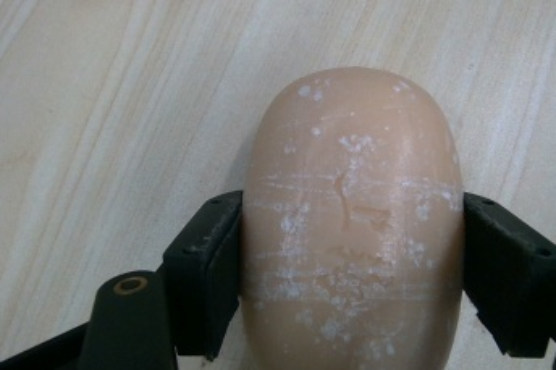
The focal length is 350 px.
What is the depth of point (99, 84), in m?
0.124
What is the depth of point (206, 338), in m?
0.069
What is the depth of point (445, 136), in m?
0.085
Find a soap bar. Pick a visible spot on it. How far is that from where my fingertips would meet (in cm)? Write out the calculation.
Where the fingertips would meet: pixel (346, 217), depth ≈ 11.4 cm
Soap bar: pixel (353, 223), depth ≈ 7.4 cm
Ahead = object depth - fingertip depth = 7.4 - 11.4 = -4.0 cm
Right of the fingertips ≈ -0.2 cm
Down from the fingertips ≈ -0.1 cm
Straight-line distance = √(ahead² + right² + down²) = √((-4.0)² + (-0.2)² + (-0.1)²) = 4.0 cm
